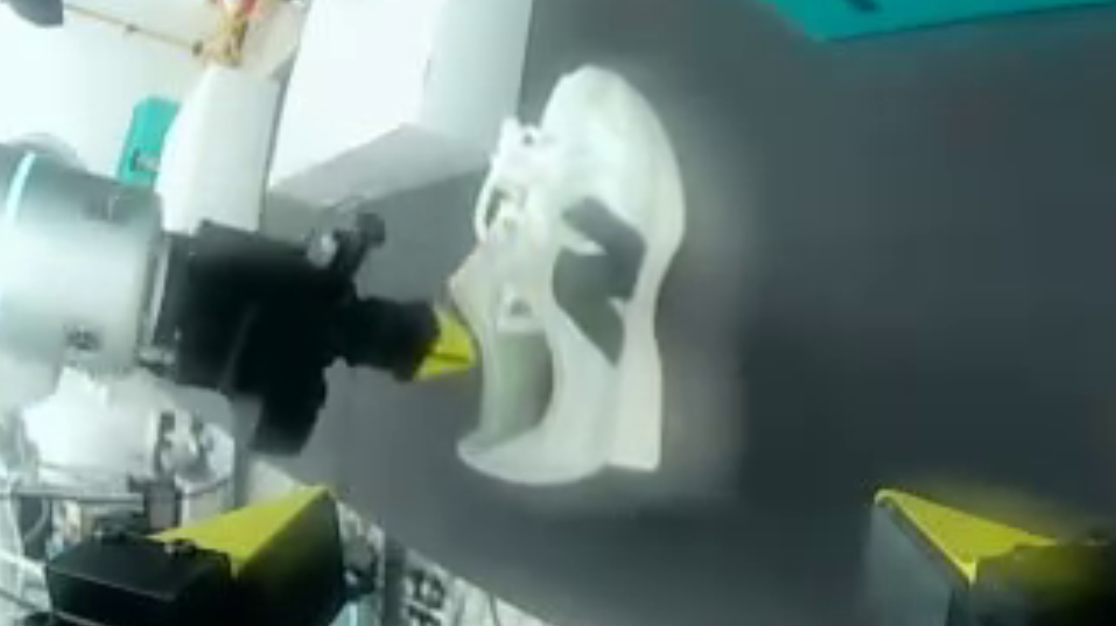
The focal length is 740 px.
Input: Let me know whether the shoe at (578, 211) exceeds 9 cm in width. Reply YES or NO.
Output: YES
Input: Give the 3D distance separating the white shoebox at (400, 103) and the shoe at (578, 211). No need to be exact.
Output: ~24 cm
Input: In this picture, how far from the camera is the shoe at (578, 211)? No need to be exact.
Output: ~47 cm
